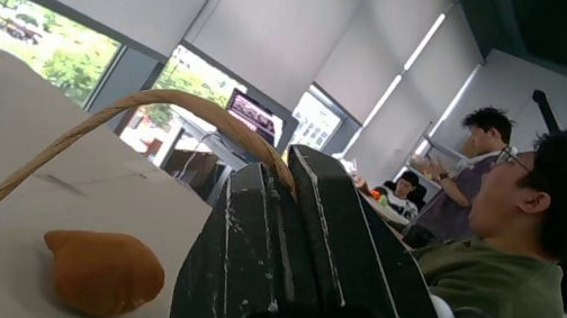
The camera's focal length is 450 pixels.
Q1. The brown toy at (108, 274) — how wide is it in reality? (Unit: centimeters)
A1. 8.1

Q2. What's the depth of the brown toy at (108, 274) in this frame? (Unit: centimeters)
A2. 32.4

